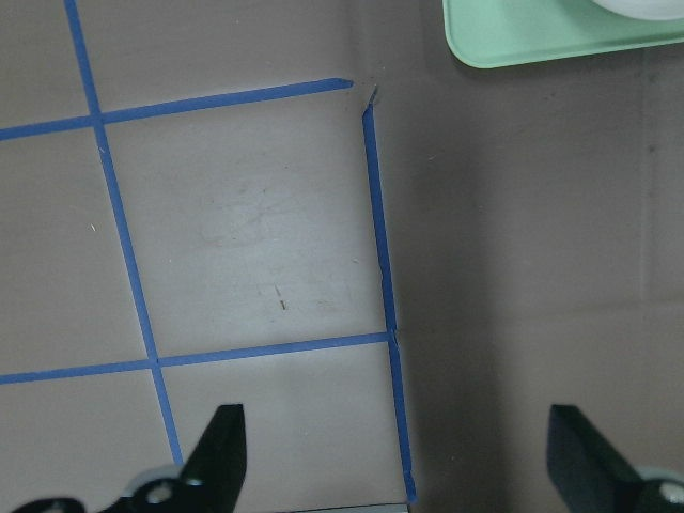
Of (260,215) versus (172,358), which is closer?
(260,215)

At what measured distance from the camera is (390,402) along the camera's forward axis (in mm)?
510

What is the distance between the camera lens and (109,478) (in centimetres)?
54.1

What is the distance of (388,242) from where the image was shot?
470 millimetres

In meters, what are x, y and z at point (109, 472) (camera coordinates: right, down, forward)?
(-0.262, 0.235, 0.540)

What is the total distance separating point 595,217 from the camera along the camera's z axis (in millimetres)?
459

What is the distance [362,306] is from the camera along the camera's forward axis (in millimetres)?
486

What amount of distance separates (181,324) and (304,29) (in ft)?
0.981

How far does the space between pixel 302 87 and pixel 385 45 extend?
79 millimetres

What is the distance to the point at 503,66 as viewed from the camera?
0.430 meters

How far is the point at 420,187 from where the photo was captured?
45.7 cm

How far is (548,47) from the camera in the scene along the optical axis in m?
0.423

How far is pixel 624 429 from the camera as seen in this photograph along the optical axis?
1.676 feet

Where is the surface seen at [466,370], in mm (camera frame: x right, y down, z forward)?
(116, 115, 500)

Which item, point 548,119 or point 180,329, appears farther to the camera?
point 180,329

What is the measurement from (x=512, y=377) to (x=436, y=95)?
0.284 metres

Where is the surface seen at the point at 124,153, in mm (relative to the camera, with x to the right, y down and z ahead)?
(-206, -93, 455)

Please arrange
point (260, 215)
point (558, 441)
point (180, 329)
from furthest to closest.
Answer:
1. point (180, 329)
2. point (260, 215)
3. point (558, 441)

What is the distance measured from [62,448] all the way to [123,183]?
30.0 cm

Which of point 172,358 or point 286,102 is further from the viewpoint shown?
point 172,358

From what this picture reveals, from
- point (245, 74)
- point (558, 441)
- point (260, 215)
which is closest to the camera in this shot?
point (558, 441)

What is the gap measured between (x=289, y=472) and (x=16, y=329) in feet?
1.033

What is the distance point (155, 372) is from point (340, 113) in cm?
31.7
